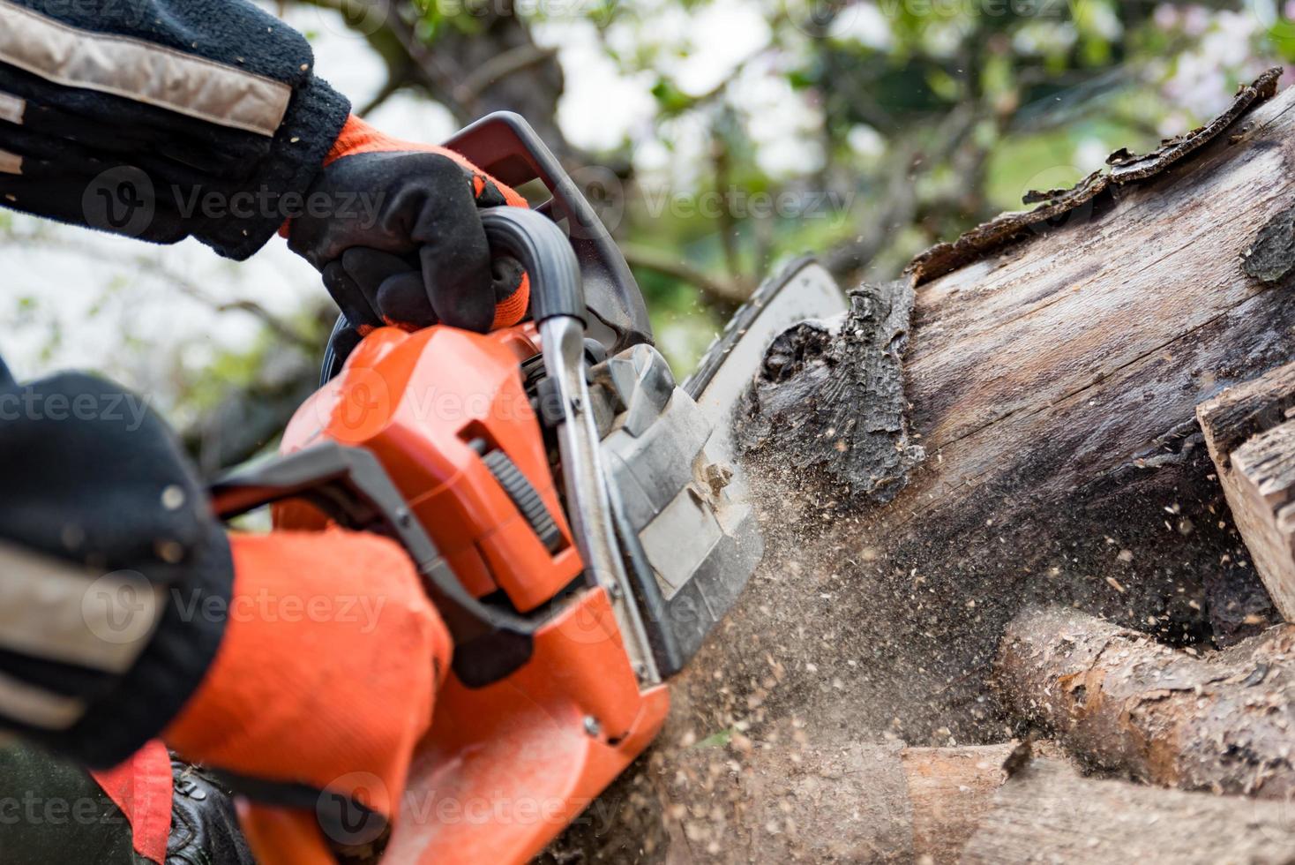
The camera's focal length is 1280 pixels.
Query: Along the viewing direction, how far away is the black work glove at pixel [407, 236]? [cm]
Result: The camera is 62.7 centimeters from the black work glove at pixel [407, 236].
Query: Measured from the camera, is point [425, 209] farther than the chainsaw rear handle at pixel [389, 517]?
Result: Yes.
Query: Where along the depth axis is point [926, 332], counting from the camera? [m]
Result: Its depth is about 0.729 meters.
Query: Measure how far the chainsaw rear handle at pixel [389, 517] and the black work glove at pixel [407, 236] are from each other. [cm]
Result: Approximately 17.3 centimeters.
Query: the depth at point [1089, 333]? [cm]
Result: Roughly 68.2 centimeters.
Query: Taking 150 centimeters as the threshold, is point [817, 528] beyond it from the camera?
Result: No.
